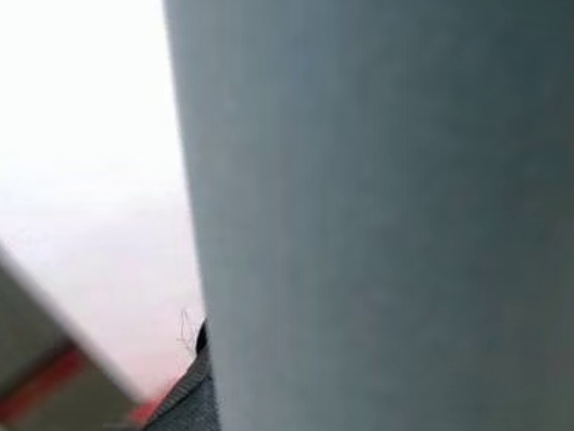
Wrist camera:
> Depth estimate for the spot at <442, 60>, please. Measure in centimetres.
3.8 cm
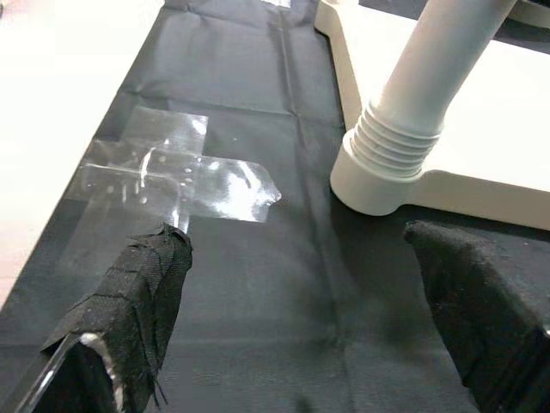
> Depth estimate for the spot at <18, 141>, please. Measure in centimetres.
22.8 cm
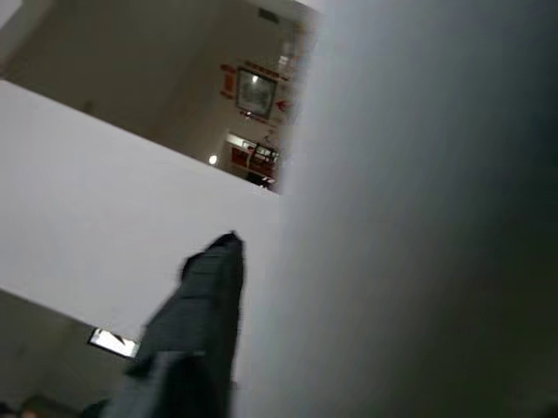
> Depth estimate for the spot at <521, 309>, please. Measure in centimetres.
9.2 cm
